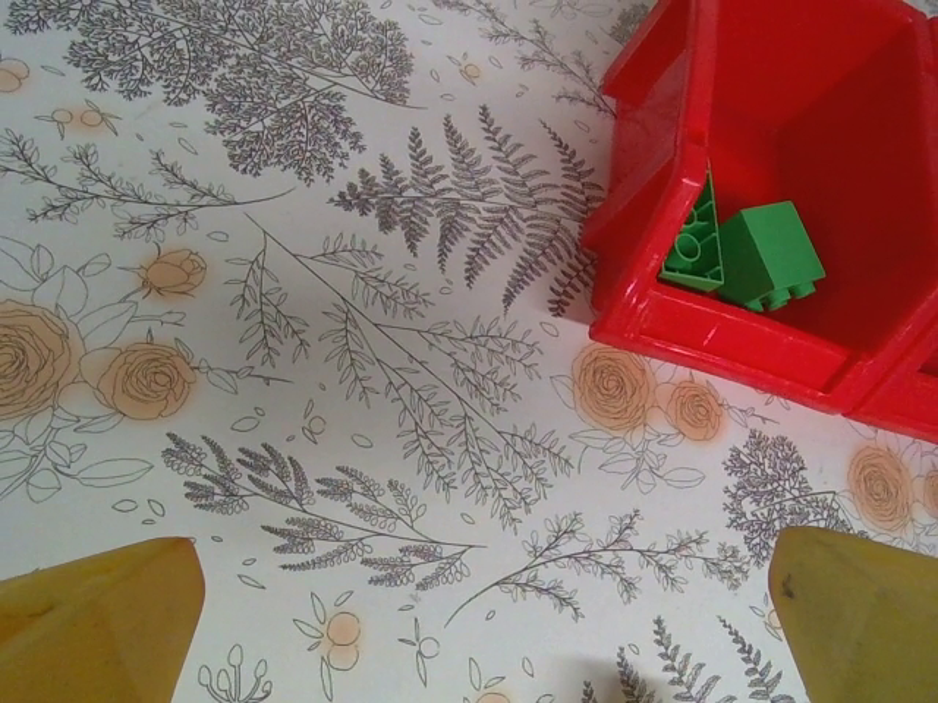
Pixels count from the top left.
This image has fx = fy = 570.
The green lego @ x=773, y=267 sideways from the fingers: how far?
126 millimetres right.
How far forward until the jaws are level with the green lego @ x=773, y=267?
167 millimetres.
